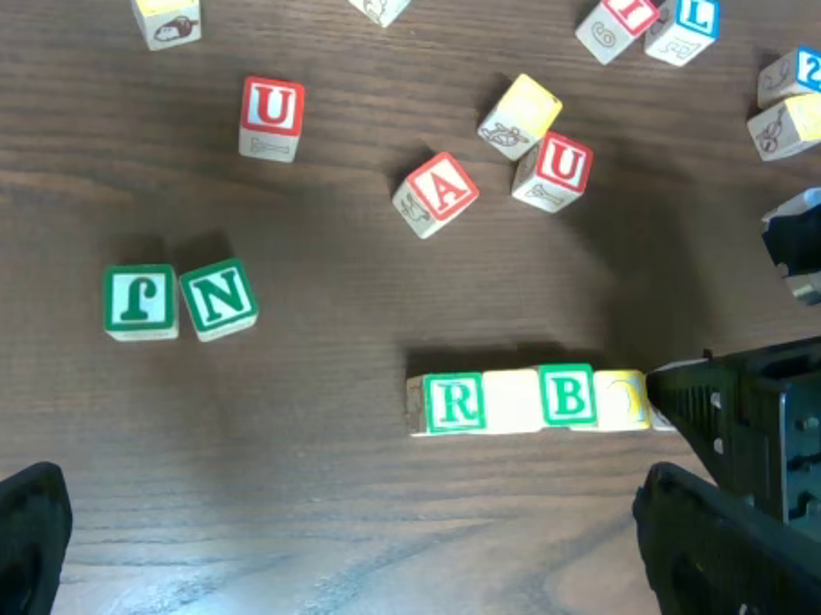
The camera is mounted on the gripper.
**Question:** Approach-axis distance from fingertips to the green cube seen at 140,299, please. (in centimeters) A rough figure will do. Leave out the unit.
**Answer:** 16

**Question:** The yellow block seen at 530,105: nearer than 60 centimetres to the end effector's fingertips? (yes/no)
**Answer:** yes

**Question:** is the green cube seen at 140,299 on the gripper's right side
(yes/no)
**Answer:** no

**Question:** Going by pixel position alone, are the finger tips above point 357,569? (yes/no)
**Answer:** yes

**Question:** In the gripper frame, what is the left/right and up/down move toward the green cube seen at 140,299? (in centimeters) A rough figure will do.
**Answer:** 9 left, 5 down

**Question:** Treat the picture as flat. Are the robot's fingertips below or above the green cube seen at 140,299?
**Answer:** below

